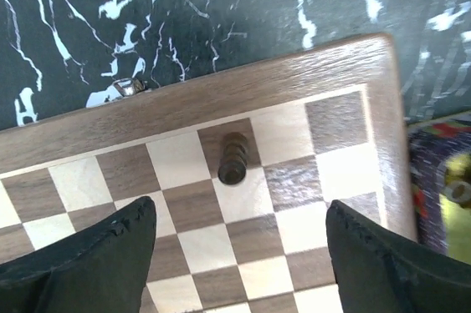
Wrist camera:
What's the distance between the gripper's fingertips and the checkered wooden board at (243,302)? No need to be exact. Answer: The checkered wooden board at (243,302) is 12 cm away.
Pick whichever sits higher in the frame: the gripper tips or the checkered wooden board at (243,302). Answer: In the frame, the gripper tips appear higher than the checkered wooden board at (243,302).
